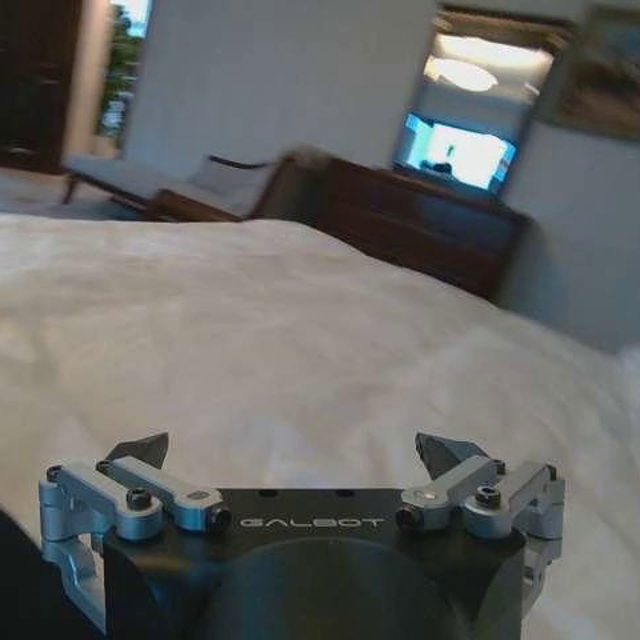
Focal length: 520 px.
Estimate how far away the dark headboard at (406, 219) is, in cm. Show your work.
Actual span ≈ 110.3 cm
Edge pixels: (324, 189), (511, 258)
Span in the image = √((511 − 324)² + (258 − 189)²) = 199 px
Depth = focal length × actual span ÷ span in the image = 520 × 110.3 ÷ 199 = 288.2 cm
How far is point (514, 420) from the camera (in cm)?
57.6
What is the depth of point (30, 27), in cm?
425.5
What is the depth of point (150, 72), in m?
4.20
